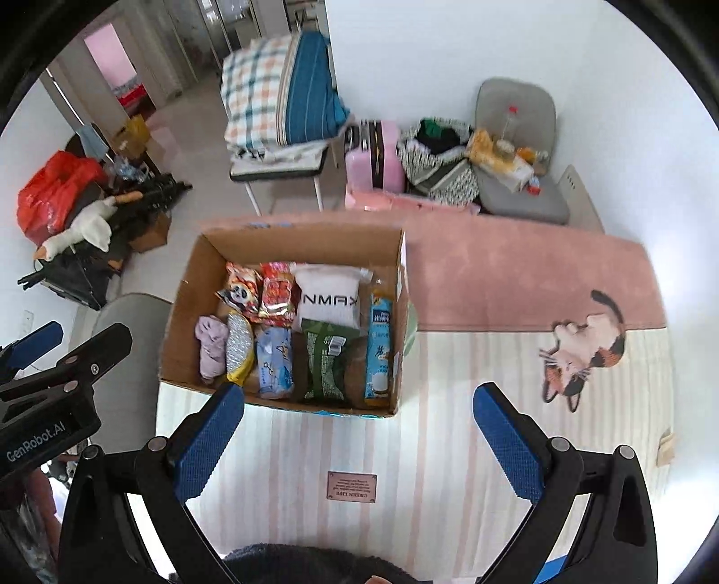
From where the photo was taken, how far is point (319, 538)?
326 mm

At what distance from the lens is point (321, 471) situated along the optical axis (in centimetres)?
37.1

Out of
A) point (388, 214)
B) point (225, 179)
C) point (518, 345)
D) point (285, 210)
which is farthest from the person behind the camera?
point (225, 179)

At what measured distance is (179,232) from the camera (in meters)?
1.530

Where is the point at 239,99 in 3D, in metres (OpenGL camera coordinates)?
(-0.497, 0.862, -0.850)

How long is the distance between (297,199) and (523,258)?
4.435 ft

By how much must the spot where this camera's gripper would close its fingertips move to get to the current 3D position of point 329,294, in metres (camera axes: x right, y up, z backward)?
(-0.042, 0.052, -0.270)

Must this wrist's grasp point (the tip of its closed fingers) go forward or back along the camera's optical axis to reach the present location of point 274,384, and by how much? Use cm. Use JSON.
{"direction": "forward", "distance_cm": 23.6}

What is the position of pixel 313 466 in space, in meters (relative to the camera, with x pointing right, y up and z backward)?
(-0.068, -0.251, -0.375)

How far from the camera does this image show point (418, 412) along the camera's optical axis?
396 mm

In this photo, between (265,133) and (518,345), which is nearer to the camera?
(518,345)

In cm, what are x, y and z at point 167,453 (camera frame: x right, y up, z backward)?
(-5.9, -4.6, -6.1)

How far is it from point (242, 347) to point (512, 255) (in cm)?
51.8

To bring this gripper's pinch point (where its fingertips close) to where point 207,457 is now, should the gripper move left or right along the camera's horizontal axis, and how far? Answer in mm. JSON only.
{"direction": "left", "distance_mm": 54}

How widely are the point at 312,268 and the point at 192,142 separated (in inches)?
103.63

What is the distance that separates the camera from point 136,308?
0.437 metres

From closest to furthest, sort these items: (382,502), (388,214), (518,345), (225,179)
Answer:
(382,502) → (518,345) → (388,214) → (225,179)

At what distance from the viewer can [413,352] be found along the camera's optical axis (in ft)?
1.412

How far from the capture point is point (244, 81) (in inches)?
31.70

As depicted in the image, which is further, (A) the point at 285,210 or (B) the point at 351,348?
(A) the point at 285,210

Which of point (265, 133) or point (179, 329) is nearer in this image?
point (179, 329)

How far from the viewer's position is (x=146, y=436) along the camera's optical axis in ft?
1.311

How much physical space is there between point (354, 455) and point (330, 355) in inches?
6.46

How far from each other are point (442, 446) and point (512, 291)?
0.299 meters

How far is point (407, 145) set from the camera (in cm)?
97.1

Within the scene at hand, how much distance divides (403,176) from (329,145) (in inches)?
14.03

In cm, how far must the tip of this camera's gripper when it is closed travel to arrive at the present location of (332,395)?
25.6
